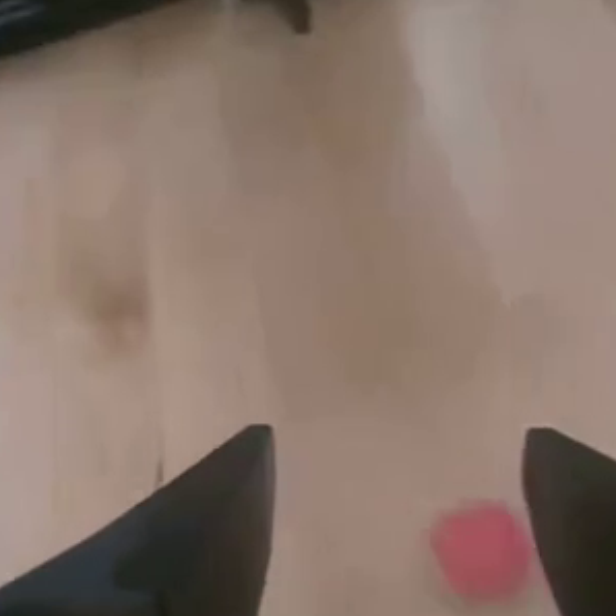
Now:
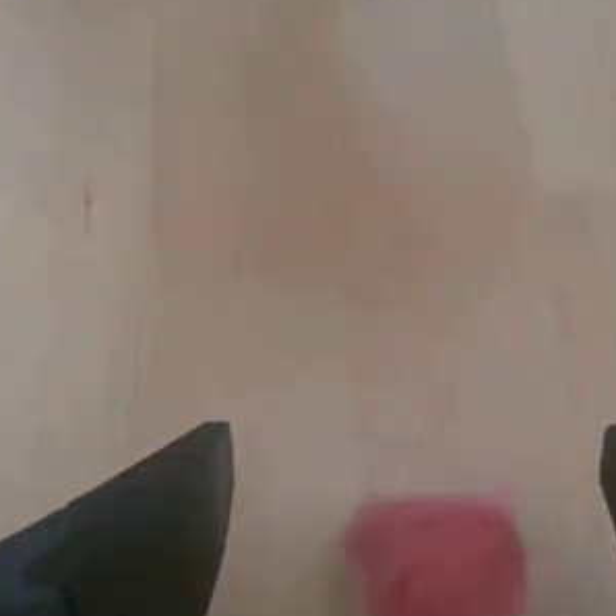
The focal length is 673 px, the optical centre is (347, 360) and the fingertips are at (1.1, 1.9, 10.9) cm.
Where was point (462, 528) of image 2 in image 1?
[484, 520]
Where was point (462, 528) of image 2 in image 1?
[484, 520]
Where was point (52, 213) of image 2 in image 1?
[221, 385]
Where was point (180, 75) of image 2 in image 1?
[273, 282]
